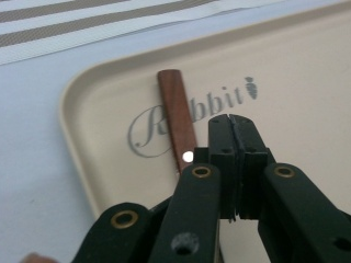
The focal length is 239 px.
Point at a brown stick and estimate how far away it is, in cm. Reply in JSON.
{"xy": [175, 115], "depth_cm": 14.6}
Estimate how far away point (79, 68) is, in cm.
16.0
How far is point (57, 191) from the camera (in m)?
0.124
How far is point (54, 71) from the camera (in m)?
0.155
